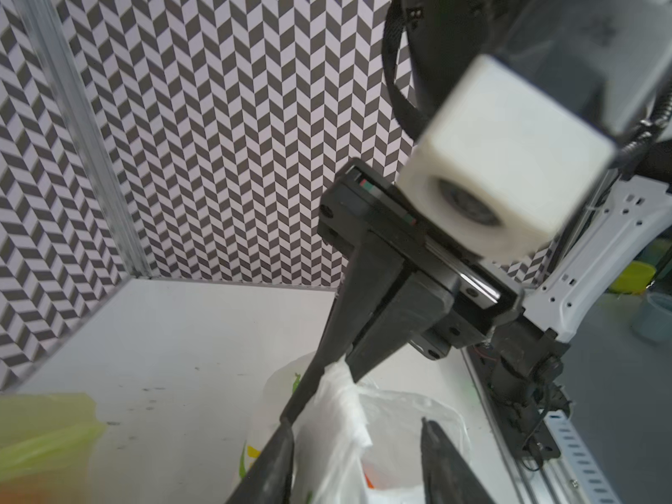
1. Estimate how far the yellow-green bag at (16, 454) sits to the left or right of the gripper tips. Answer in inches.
Left: 11 inches
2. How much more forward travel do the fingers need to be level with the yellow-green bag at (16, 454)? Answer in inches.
3 inches
